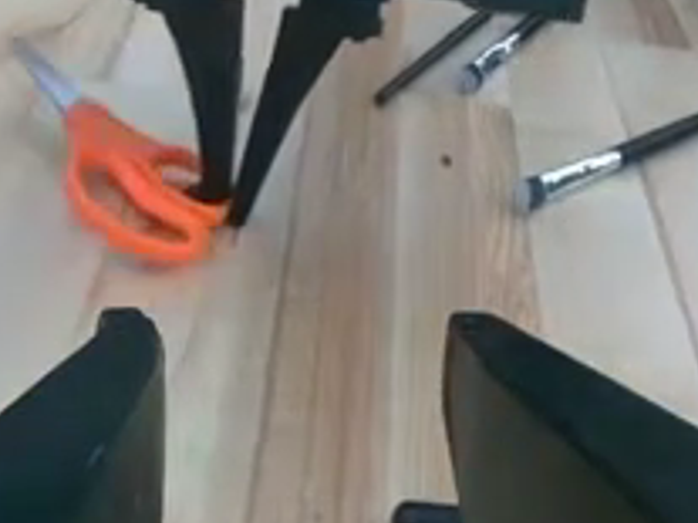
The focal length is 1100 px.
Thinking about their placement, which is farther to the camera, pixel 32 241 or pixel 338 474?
pixel 32 241

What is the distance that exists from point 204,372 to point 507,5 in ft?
0.438

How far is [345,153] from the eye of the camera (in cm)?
39.2

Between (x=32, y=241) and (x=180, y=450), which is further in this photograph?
(x=32, y=241)

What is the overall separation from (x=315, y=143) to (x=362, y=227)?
50 mm

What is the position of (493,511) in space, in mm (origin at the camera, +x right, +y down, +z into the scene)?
(12, 21, 96)

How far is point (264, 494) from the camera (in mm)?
266

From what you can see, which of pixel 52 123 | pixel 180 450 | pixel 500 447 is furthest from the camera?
pixel 52 123

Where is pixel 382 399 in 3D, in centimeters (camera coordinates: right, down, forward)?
(0.8, 3.6, 29.9)

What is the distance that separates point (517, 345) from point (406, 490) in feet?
0.599

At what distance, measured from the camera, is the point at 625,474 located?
75mm

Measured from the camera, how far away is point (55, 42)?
16.86 inches

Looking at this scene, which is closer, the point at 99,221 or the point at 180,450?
the point at 180,450

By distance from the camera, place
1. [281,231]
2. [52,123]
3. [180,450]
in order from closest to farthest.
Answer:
[180,450] → [281,231] → [52,123]

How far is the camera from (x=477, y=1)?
1.027 feet

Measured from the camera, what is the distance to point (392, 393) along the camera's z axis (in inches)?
11.83

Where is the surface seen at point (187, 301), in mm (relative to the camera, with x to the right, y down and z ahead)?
(-48, 12, 317)

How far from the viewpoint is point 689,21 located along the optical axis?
1.744ft

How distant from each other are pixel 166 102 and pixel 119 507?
1.111 feet

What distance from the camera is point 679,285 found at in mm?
361

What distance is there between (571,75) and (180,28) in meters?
0.208

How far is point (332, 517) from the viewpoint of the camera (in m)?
0.264

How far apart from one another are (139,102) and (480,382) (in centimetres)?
32.2
